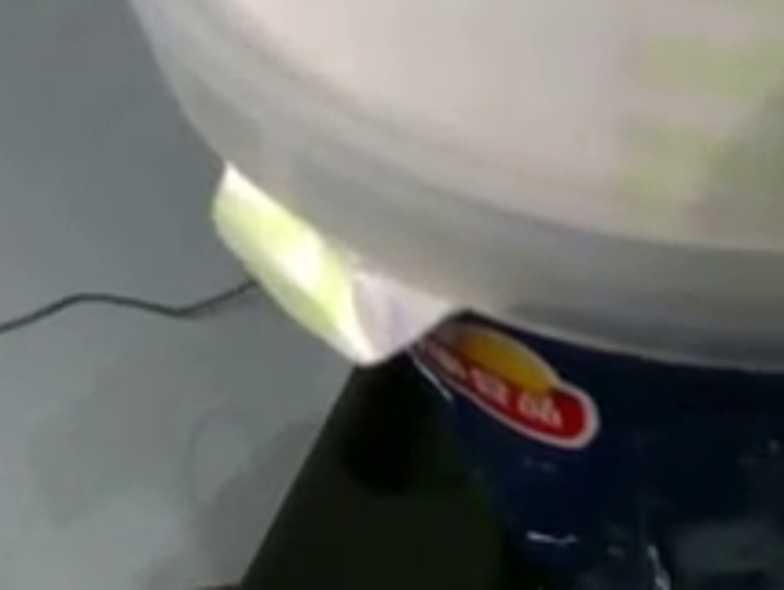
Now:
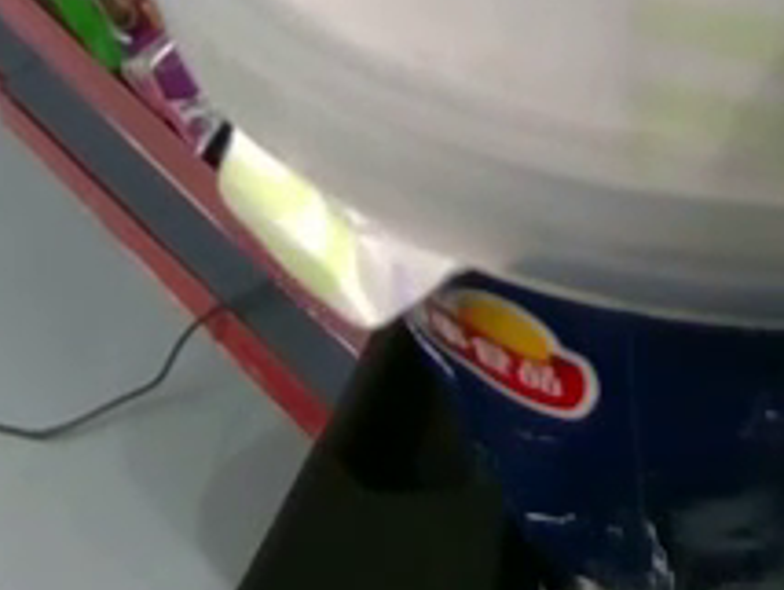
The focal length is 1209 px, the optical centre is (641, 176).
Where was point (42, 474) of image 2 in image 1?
[179, 350]
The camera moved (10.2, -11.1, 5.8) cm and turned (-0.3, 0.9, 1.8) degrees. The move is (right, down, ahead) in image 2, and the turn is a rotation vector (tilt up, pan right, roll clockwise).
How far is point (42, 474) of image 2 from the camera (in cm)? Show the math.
Same point in image 1: (179, 350)
Lens distortion: small
Corrected for the turn = (179, 350) rotated by (0.3, -0.9, -1.8) degrees = (163, 359)
Parallax in x = 163 - 42 = 121 px
Pixels from centre = 163 - 641 = -478 px
Depth = (focal length * move right - pixels from centre * move ahead) / parallax = (1209 * 10.2 - (-478) * 5.8) / 121 = (12331.8 - (-2772.4)) / 121 = 15104.2 / 121 = 124.8 cm
